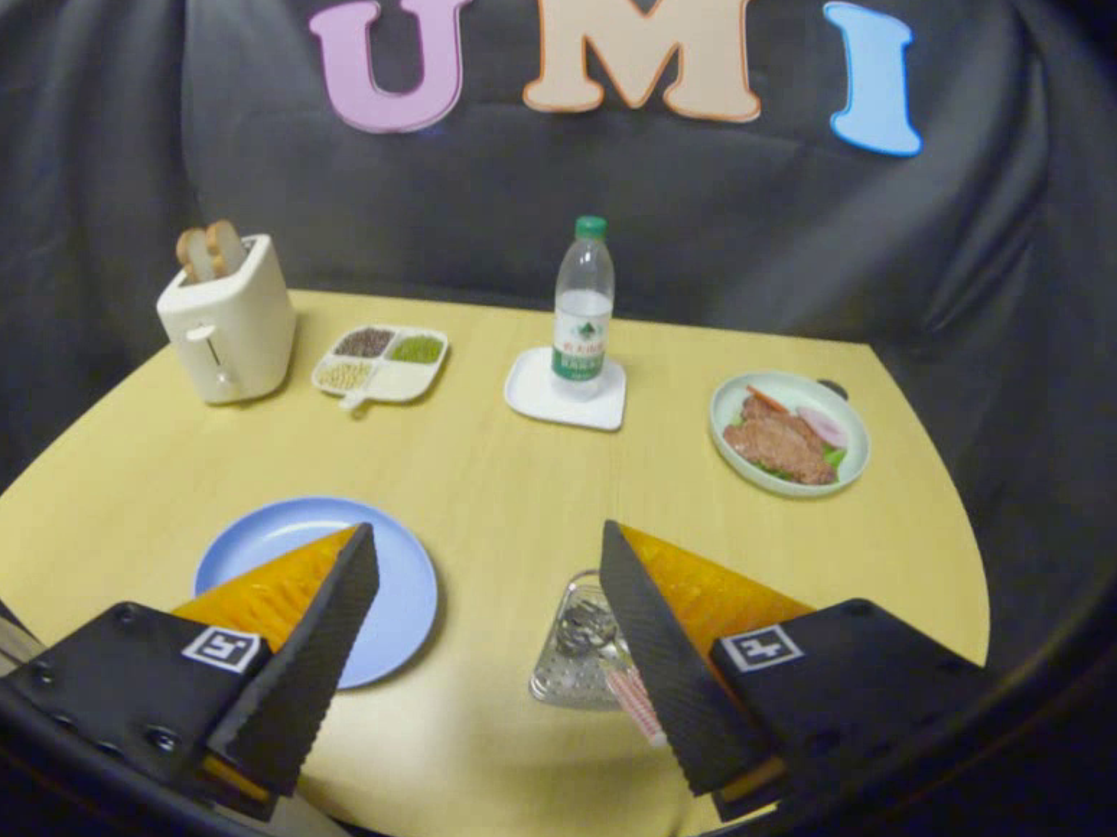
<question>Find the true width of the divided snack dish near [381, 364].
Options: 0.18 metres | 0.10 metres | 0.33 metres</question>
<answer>0.18 metres</answer>
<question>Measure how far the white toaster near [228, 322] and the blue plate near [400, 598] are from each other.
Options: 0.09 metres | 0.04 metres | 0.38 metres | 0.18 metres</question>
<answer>0.38 metres</answer>
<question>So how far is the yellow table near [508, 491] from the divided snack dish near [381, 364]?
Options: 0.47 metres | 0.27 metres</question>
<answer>0.27 metres</answer>
